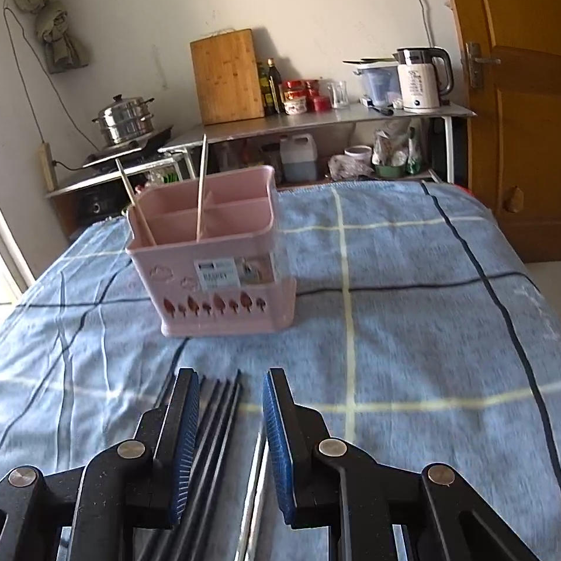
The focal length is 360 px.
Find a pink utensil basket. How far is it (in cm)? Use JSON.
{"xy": [222, 284], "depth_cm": 34.1}
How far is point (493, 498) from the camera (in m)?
0.156
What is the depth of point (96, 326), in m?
0.438
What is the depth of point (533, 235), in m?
1.186
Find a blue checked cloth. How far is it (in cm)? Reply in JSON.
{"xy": [423, 339], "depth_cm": 28.5}
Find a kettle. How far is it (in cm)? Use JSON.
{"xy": [420, 86], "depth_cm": 94.6}
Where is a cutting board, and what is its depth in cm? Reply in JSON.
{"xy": [222, 59], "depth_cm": 140.9}
